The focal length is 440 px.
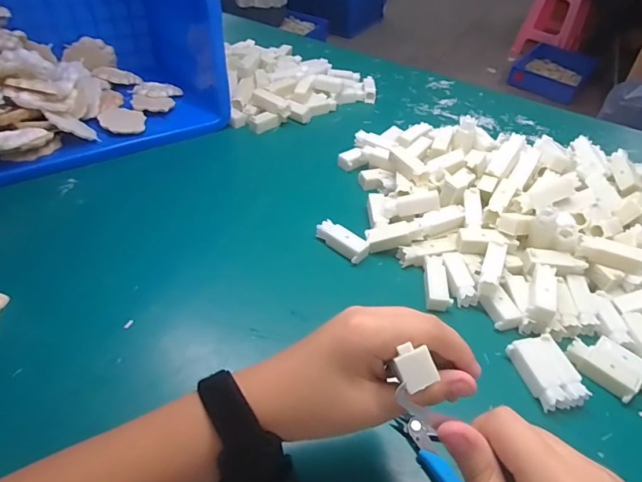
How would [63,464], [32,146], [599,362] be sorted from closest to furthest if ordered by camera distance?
[63,464] < [599,362] < [32,146]

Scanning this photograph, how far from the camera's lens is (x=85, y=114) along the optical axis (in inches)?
23.90

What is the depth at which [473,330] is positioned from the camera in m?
0.419

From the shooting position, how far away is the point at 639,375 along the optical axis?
367 millimetres

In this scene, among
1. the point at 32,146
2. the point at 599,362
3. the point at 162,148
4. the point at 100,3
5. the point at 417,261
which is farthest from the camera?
the point at 100,3

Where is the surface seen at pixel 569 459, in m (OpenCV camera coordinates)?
(0.116, 0.101, 0.198)

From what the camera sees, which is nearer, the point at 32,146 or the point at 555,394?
the point at 555,394

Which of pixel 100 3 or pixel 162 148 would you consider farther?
pixel 100 3

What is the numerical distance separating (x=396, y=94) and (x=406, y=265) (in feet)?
1.442

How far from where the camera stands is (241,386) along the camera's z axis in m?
0.260

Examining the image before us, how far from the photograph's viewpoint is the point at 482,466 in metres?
0.209

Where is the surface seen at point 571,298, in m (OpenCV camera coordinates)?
(0.253, 0.058, 0.430)

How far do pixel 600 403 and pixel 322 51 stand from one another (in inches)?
31.54

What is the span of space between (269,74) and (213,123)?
0.145 m

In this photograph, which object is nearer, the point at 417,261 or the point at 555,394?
the point at 555,394

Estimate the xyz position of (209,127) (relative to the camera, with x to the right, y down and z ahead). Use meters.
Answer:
(-0.163, -0.169, 0.661)

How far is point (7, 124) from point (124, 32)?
0.903ft

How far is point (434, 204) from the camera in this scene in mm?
491

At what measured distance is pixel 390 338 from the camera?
238 millimetres

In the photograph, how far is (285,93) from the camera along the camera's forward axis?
71.2 cm

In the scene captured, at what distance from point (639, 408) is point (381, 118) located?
53.6 centimetres

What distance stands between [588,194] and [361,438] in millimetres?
357

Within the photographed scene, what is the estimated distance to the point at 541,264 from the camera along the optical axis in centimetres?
43.5
